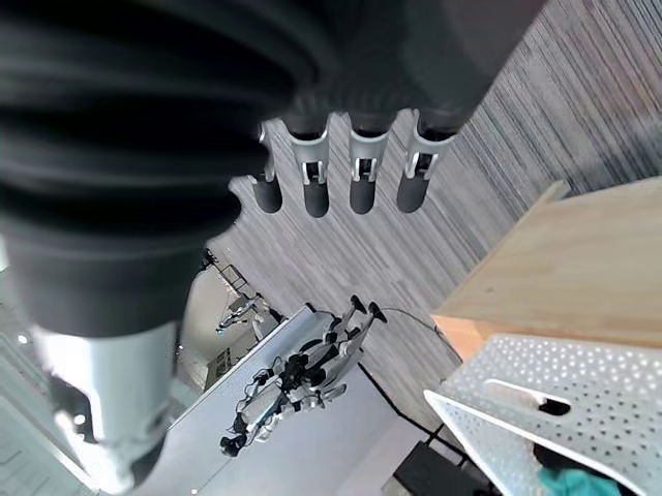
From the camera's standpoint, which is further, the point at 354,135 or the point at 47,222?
the point at 354,135

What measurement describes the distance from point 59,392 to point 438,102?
0.432 ft

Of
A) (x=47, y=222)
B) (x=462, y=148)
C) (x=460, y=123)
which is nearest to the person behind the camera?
(x=47, y=222)

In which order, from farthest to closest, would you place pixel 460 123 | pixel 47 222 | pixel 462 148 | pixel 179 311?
pixel 462 148
pixel 460 123
pixel 179 311
pixel 47 222

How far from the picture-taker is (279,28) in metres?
0.06

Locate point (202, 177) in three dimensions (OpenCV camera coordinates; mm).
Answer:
(-22, -17, 64)

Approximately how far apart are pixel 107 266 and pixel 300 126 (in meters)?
0.09

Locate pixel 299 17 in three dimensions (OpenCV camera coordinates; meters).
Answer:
(-0.003, -0.050, 0.065)

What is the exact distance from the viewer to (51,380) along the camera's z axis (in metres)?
0.08

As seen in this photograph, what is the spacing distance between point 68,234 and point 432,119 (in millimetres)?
112

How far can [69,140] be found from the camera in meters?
0.05

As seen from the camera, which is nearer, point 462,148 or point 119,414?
point 119,414

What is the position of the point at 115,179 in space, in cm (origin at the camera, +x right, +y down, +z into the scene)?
(-3.4, -1.5, 5.5)

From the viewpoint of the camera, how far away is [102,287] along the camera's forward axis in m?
0.06

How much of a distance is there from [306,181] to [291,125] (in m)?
0.05

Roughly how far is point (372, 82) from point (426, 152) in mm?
56

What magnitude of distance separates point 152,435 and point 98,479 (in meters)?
0.03

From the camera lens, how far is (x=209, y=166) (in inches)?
2.51

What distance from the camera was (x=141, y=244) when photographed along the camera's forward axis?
0.06 m

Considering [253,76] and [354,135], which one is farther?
[354,135]

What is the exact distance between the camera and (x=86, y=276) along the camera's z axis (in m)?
0.06

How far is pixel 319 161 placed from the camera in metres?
0.17

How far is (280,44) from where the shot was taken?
0.07 m
